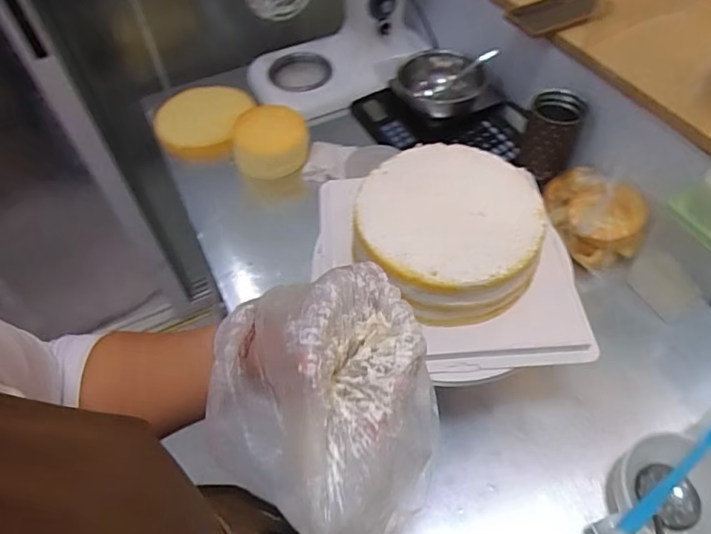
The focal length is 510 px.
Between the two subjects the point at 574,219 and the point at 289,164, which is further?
the point at 289,164

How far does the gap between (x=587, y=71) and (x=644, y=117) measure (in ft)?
0.353

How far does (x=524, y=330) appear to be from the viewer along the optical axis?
20.50 inches

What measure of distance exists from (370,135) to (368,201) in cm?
51.3

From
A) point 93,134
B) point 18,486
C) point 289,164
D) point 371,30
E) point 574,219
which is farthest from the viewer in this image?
point 93,134

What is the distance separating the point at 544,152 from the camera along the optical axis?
780mm

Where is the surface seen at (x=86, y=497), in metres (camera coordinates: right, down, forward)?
(-0.122, 0.104, 0.231)

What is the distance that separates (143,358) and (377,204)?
0.263 m

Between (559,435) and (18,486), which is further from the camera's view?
(559,435)

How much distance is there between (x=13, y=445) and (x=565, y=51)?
0.816 meters

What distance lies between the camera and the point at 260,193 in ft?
3.033

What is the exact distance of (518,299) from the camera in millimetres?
521

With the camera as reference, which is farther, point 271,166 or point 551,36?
point 271,166

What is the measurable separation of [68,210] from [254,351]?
1417 millimetres

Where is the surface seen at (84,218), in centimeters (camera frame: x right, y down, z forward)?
(-80.1, -14.4, 150.8)

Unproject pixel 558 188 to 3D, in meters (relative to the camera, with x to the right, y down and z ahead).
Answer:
(0.311, -0.120, 0.782)

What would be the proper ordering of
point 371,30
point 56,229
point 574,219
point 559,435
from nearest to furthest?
1. point 559,435
2. point 574,219
3. point 371,30
4. point 56,229

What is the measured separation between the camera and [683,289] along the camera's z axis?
2.206 ft

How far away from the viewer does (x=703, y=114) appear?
0.643m

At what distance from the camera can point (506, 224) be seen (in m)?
0.496

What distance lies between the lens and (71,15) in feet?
3.742

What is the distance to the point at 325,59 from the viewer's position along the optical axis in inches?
44.46

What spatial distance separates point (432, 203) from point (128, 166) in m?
1.226
